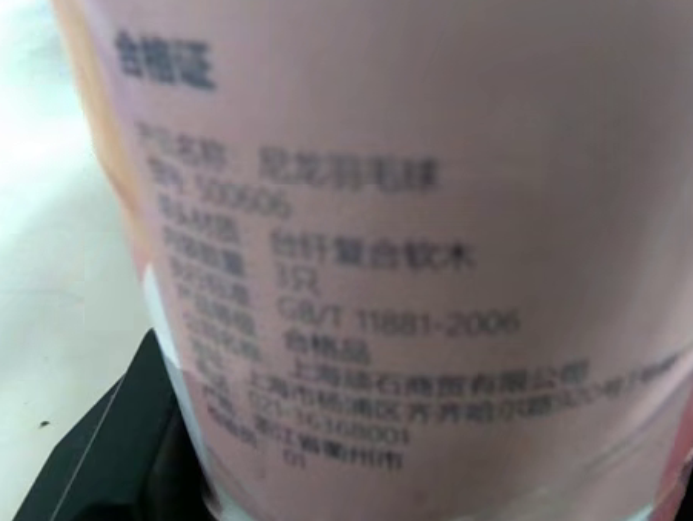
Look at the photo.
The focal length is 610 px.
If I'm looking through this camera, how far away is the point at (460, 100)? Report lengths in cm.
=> Roughly 3.9 cm
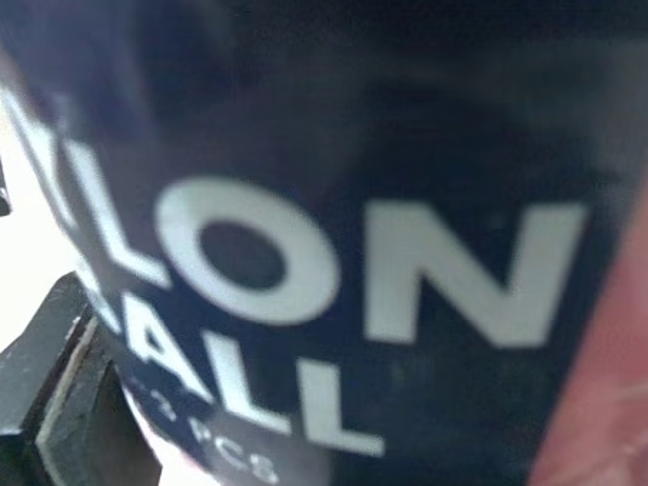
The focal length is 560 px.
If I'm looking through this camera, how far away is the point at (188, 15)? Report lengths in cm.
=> Roughly 4.1 cm
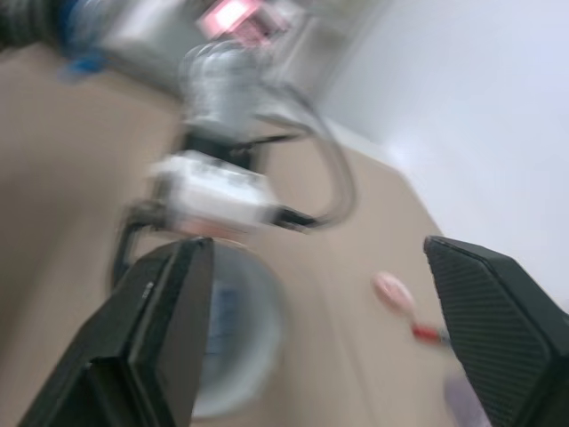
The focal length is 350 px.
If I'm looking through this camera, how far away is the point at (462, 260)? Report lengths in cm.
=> Roughly 8.2 cm
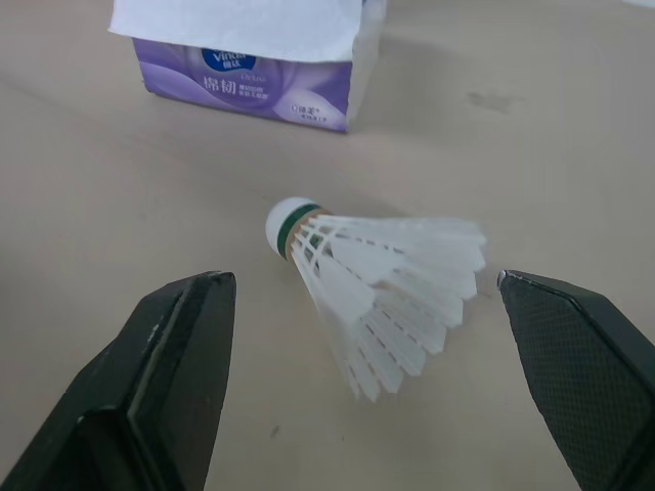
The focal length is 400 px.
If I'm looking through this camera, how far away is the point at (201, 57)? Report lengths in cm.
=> Roughly 21.0 cm
